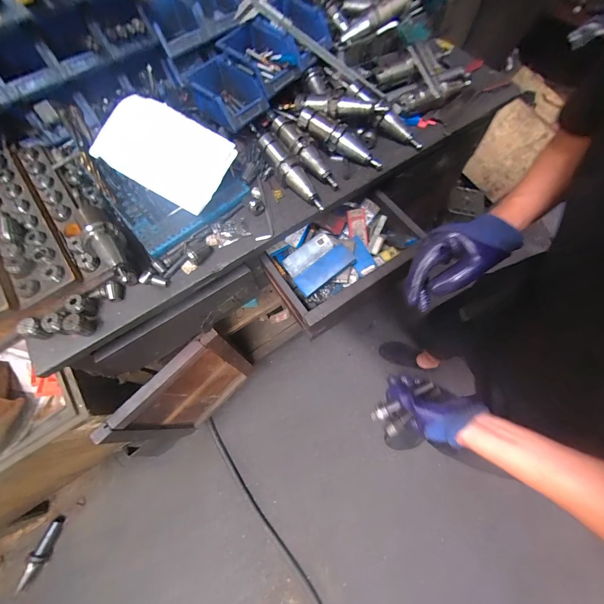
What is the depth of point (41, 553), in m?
0.966
